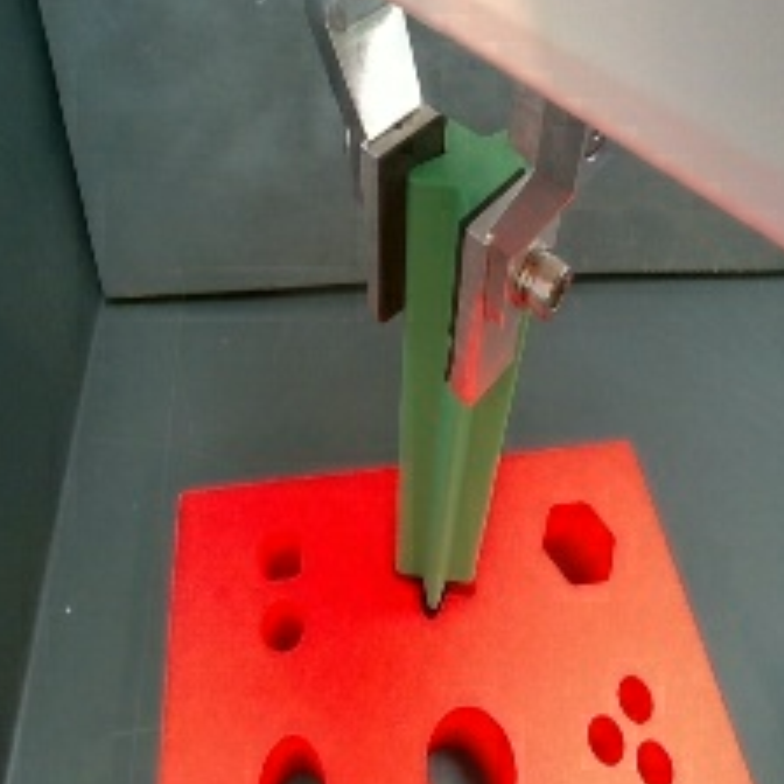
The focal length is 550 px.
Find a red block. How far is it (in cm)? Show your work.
Pixel: (596, 722)
Edges: (169, 663), (708, 663)
Apparent size = 708 - 169 = 539 px
Physical size ≈ 23.1 cm
Depth = focal length · physical size / apparent size = 550 · 23.1 / 539 = 23.6 cm
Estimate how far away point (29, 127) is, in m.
0.325
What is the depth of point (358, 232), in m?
0.392
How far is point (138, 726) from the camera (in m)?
0.258
